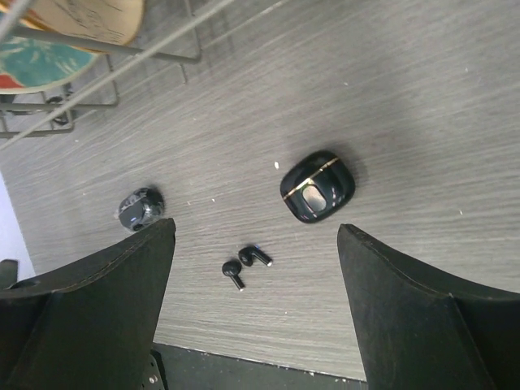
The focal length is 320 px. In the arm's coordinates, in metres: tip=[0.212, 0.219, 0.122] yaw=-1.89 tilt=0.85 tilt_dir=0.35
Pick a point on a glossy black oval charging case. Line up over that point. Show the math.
Glossy black oval charging case: at (318, 186)
Spot straight below the gripper: (328, 196)
Gap right in the picture ≈ -0.008 m
Gap up in the picture ≈ 0.007 m
Picture right, in the arm's axes = (cos(yaw), sin(yaw)) = (cos(-1.89), sin(-1.89)) = (-0.314, -0.949)
Picture up, in the arm's axes = (-sin(yaw), cos(yaw)) = (0.949, -0.314)
Move = gap right × picture right + gap up × picture up = -0.008 × (-0.314, -0.949) + 0.007 × (0.949, -0.314) = (0.009, 0.005) m
Goal = tip + move = (0.212, 0.219) + (0.009, 0.005) = (0.221, 0.224) m
Distance to move = √(0.009² + 0.005²) = 0.010 m
Lined up already (within 0.02 m)? 0.010 < 0.02, so yes
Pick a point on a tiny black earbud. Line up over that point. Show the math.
Tiny black earbud: at (249, 252)
Spot straight below the gripper: (328, 196)
Gap right in the picture ≈ -0.076 m
Gap up in the picture ≈ -0.065 m
Picture right, in the arm's axes = (cos(yaw), sin(yaw)) = (cos(-1.89), sin(-1.89)) = (-0.314, -0.949)
Picture up, in the arm's axes = (-sin(yaw), cos(yaw)) = (0.949, -0.314)
Move = gap right × picture right + gap up × picture up = -0.076 × (-0.314, -0.949) + (-0.065) × (0.949, -0.314) = (-0.038, 0.093) m
Goal = tip + move = (0.212, 0.219) + (-0.038, 0.093) = (0.174, 0.312) m
Distance to move = √((-0.038)² + 0.093²) = 0.100 m
Lined up already (within 0.02 m)? 0.100 ≥ 0.02, so no
